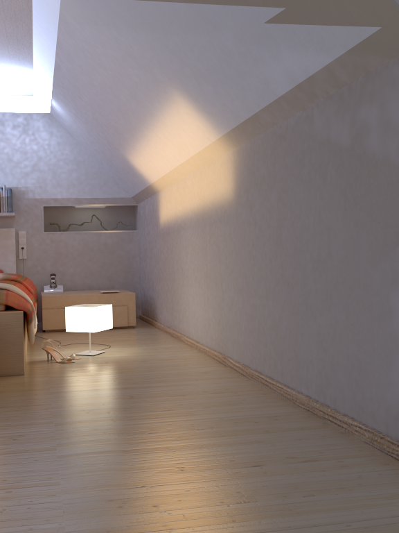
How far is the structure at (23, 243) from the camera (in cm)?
644.7
